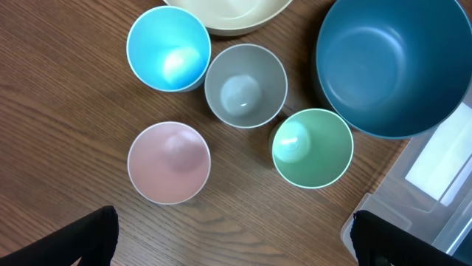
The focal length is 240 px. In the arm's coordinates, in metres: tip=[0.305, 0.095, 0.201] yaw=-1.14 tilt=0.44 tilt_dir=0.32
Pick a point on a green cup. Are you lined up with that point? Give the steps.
Green cup: at (310, 140)
Going straight down, the gripper lands at: (227, 156)
Offset right in the picture ≈ 0.104 m
Offset up in the picture ≈ 0.021 m
Picture right, in the arm's axes = (cos(yaw), sin(yaw)) = (cos(-1.14), sin(-1.14)) = (0.418, -0.909)
Picture up, in the arm's axes = (-sin(yaw), cos(yaw)) = (0.909, 0.418)
Move = offset right × picture right + offset up × picture up = 0.104 × (0.418, -0.909) + 0.021 × (0.909, 0.418) = (0.063, -0.086) m
Goal = tip + move = (0.305, 0.095) + (0.063, -0.086) = (0.368, 0.009) m
Length of the move = √(0.063² + (-0.086)²) = 0.107 m
Lined up (within 0.02 m)? 0.107 ≥ 0.02, so no
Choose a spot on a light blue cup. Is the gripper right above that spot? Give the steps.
Light blue cup: at (167, 44)
Going straight down, the gripper lands at: (227, 156)
Offset right in the picture ≈ -0.072 m
Offset up in the picture ≈ 0.132 m
Picture right, in the arm's axes = (cos(yaw), sin(yaw)) = (cos(-1.14), sin(-1.14)) = (0.418, -0.909)
Picture up, in the arm's axes = (-sin(yaw), cos(yaw)) = (0.909, 0.418)
Move = offset right × picture right + offset up × picture up = -0.072 × (0.418, -0.909) + 0.132 × (0.909, 0.418) = (0.090, 0.121) m
Goal = tip + move = (0.305, 0.095) + (0.090, 0.121) = (0.395, 0.216) m
Length of the move = √(0.090² + 0.121²) = 0.151 m
Lined up (within 0.02 m)? 0.151 ≥ 0.02, so no
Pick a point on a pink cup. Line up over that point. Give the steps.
Pink cup: at (169, 161)
Going straight down, the gripper lands at: (227, 156)
Offset right in the picture ≈ -0.071 m
Offset up in the picture ≈ -0.006 m
Picture right, in the arm's axes = (cos(yaw), sin(yaw)) = (cos(-1.14), sin(-1.14)) = (0.418, -0.909)
Picture up, in the arm's axes = (-sin(yaw), cos(yaw)) = (0.909, 0.418)
Move = offset right × picture right + offset up × picture up = -0.071 × (0.418, -0.909) + (-0.006) × (0.909, 0.418) = (-0.035, 0.062) m
Goal = tip + move = (0.305, 0.095) + (-0.035, 0.062) = (0.270, 0.157) m
Length of the move = √((-0.035)² + 0.062²) = 0.071 m
Already lined up (within 0.02 m)? 0.071 ≥ 0.02, so no
